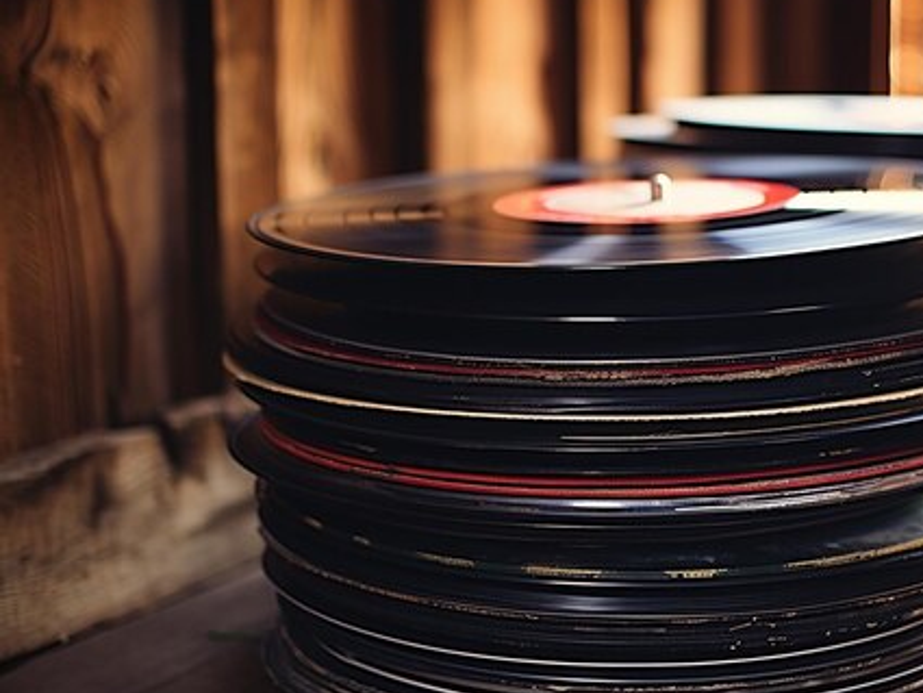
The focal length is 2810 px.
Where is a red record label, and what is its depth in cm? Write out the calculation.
Position in the image: (646, 200)
Endpoints: (494, 205), (798, 192)
Size in the image = √((798 - 494)² + (205 - 192)²) = 304 px
Real size ≈ 12.4 cm
Distance from the camera = focal length · real size / size in the image = 2810 · 12.4 / 304 = 114.6 cm
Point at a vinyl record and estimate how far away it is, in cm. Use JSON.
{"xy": [624, 489], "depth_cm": 100.0}
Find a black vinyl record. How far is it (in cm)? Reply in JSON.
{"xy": [648, 450], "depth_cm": 99.5}
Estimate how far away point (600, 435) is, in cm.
99.4
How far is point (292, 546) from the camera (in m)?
1.075
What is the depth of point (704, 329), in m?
1.012
